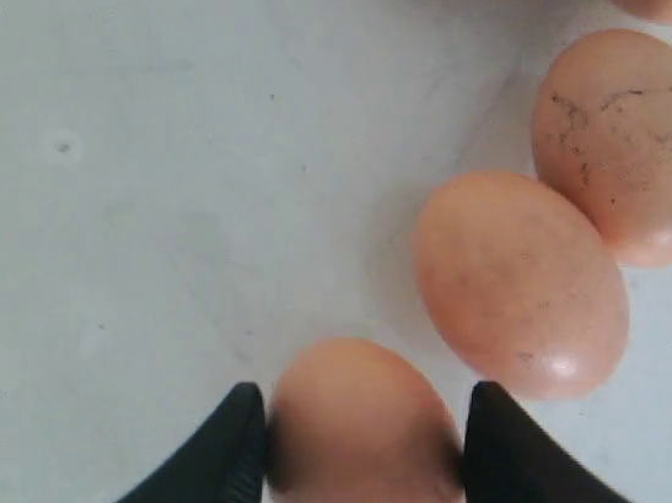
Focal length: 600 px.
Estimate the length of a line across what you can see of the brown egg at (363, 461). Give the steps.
Real size ≈ 3.2 cm
Opposite edges: (272, 461), (457, 461)
Size in the image = 457 − 272 = 185 px
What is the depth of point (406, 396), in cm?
10.6
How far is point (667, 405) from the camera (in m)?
0.195
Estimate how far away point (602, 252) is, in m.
0.132
